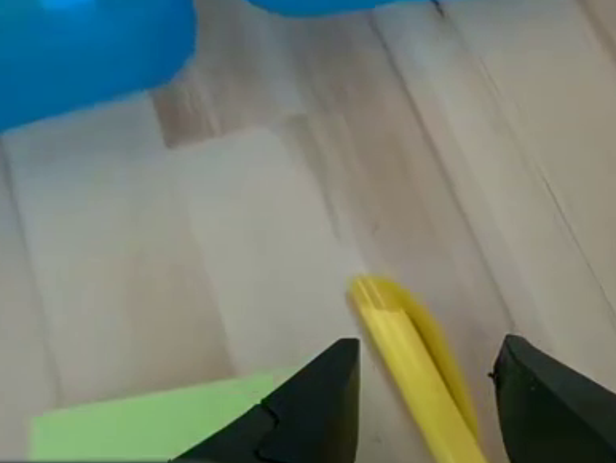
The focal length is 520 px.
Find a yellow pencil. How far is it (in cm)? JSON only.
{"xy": [423, 383], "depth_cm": 13.8}
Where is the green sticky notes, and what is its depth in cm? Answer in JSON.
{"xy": [169, 422], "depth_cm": 13.0}
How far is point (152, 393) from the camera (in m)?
0.134
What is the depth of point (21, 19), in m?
0.127
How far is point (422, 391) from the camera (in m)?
0.137
